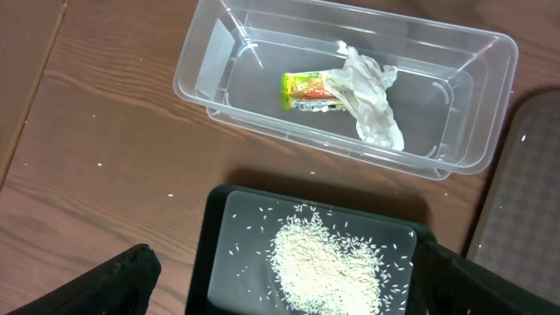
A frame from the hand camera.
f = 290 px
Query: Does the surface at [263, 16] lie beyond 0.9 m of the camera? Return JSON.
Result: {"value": false}
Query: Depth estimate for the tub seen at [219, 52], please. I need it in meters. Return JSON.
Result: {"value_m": 0.37}
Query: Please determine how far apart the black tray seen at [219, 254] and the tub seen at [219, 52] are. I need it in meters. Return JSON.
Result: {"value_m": 0.27}
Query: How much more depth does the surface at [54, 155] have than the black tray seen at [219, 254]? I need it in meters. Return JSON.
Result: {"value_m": 0.07}
